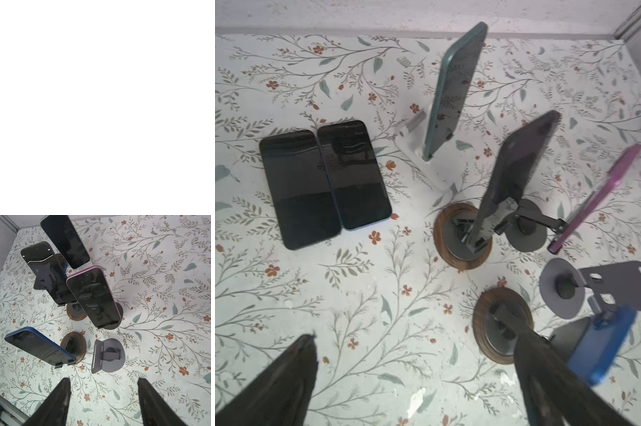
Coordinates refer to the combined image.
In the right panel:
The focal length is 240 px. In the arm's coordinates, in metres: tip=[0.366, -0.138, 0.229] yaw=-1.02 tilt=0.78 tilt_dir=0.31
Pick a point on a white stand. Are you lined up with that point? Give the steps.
White stand: pixel (416, 147)
Going straight down, the gripper lands at: (376, 305)
Offset right in the picture ~ 0.051 m
Offset up in the picture ~ 0.214 m
Picture right, in the arm's axes = (cos(yaw), sin(yaw)) = (cos(-1.02), sin(-1.02)) = (0.523, -0.852)
Picture up, in the arm's axes = (-sin(yaw), cos(yaw)) = (0.852, 0.523)
Move = offset right * picture right + offset up * picture up = 0.051 * (0.523, -0.852) + 0.214 * (0.852, 0.523) = (0.209, 0.068) m
Goal = tip + move = (0.366, -0.138) + (0.209, 0.068) = (0.575, -0.070) m
Length of the move = sqrt(0.209**2 + 0.068**2) = 0.220 m
Lined up (within 0.02 m)? 0.220 >= 0.02, so no
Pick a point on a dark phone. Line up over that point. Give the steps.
Dark phone: pixel (519, 173)
Going straight down, the gripper lands at: (376, 305)
Offset right in the picture ~ 0.115 m
Offset up in the picture ~ 0.115 m
Picture right, in the arm's axes = (cos(yaw), sin(yaw)) = (cos(-1.02), sin(-1.02)) = (0.523, -0.852)
Picture up, in the arm's axes = (-sin(yaw), cos(yaw)) = (0.852, 0.523)
Move = offset right * picture right + offset up * picture up = 0.115 * (0.523, -0.852) + 0.115 * (0.852, 0.523) = (0.158, -0.038) m
Goal = tip + move = (0.366, -0.138) + (0.158, -0.038) = (0.524, -0.176) m
Length of the move = sqrt(0.158**2 + (-0.038)**2) = 0.163 m
Lined up to begin with (within 0.02 m)? 0.163 >= 0.02, so no
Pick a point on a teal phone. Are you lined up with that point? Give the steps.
Teal phone: pixel (457, 85)
Going straight down, the gripper lands at: (376, 305)
Offset right in the picture ~ 0.070 m
Offset up in the picture ~ 0.220 m
Picture right, in the arm's axes = (cos(yaw), sin(yaw)) = (cos(-1.02), sin(-1.02)) = (0.523, -0.852)
Picture up, in the arm's axes = (-sin(yaw), cos(yaw)) = (0.852, 0.523)
Move = offset right * picture right + offset up * picture up = 0.070 * (0.523, -0.852) + 0.220 * (0.852, 0.523) = (0.224, 0.055) m
Goal = tip + move = (0.366, -0.138) + (0.224, 0.055) = (0.590, -0.083) m
Length of the move = sqrt(0.224**2 + 0.055**2) = 0.231 m
Lined up (within 0.02 m)? 0.231 >= 0.02, so no
